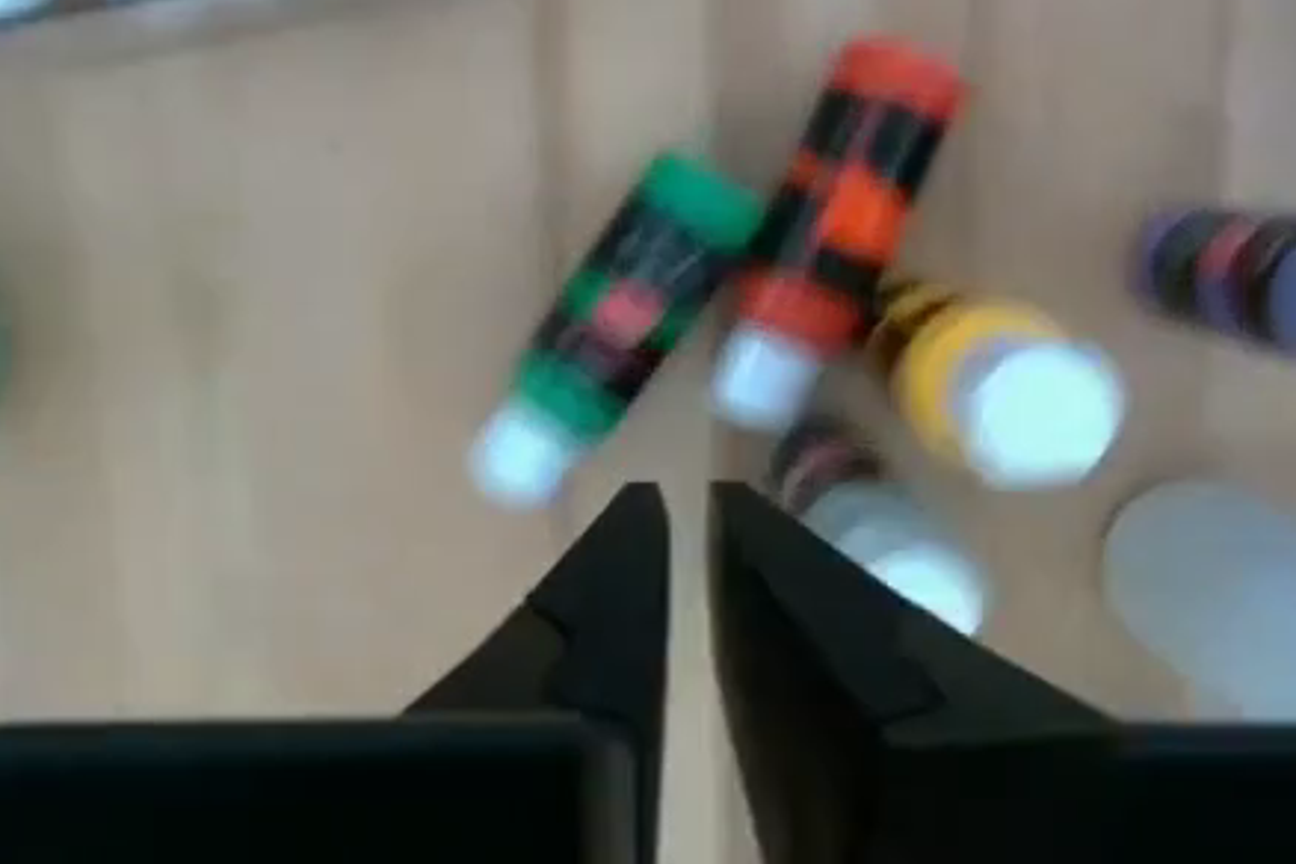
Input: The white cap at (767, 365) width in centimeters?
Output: 2.3
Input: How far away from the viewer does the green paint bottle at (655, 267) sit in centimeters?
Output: 23.8
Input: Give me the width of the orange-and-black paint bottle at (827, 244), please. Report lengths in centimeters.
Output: 3.3
